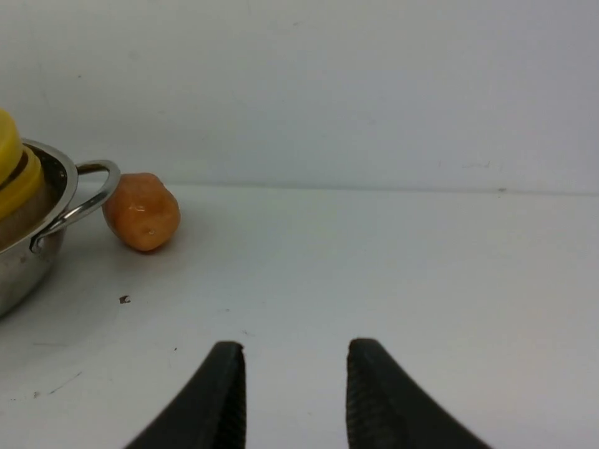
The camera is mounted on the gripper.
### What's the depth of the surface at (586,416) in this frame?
About 328 mm

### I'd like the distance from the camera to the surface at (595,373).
About 357 mm

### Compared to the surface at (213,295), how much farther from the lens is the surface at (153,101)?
About 144 mm

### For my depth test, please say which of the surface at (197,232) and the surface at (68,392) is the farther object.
The surface at (197,232)

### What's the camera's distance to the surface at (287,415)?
About 327 mm

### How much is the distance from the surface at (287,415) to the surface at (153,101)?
About 368 mm

